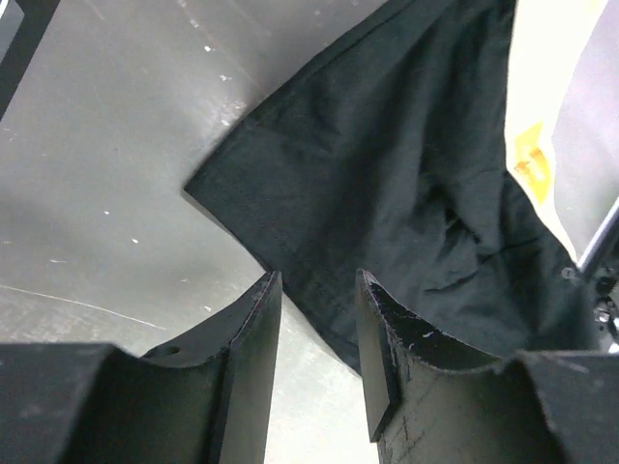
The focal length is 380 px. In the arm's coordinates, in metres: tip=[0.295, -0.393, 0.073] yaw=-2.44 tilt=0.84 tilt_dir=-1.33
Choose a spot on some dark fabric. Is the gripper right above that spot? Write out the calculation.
Dark fabric: at (368, 164)
Spot straight below the gripper: (273, 257)
Offset right in the image ≈ 0.046 m
Offset up in the image ≈ 0.047 m
Image right, in the arm's axes = (cos(yaw), sin(yaw)) = (cos(-2.44), sin(-2.44)) = (-0.764, -0.645)
Image up, in the arm's axes = (-sin(yaw), cos(yaw)) = (0.645, -0.764)
Move = offset right · image right + offset up · image up = 0.046 · (-0.764, -0.645) + 0.047 · (0.645, -0.764) = (-0.005, -0.066) m
Goal = tip + move = (0.295, -0.393) + (-0.005, -0.066) = (0.290, -0.459) m
Distance to move = √((-0.005)² + (-0.066)²) = 0.066 m
Lined up (within 0.02 m)? 0.066 ≥ 0.02, so no
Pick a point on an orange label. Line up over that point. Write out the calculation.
Orange label: at (532, 166)
Spot straight below the gripper: (273, 257)
Offset right in the image ≈ 0.161 m
Offset up in the image ≈ 0.048 m
Image right, in the arm's axes = (cos(yaw), sin(yaw)) = (cos(-2.44), sin(-2.44)) = (-0.764, -0.645)
Image up, in the arm's axes = (-sin(yaw), cos(yaw)) = (0.645, -0.764)
Move = offset right · image right + offset up · image up = 0.161 · (-0.764, -0.645) + 0.048 · (0.645, -0.764) = (-0.092, -0.141) m
Goal = tip + move = (0.295, -0.393) + (-0.092, -0.141) = (0.203, -0.534) m
Distance to move = √((-0.092)² + (-0.141)²) = 0.168 m
Lined up to begin with (within 0.02 m)? 0.168 ≥ 0.02, so no
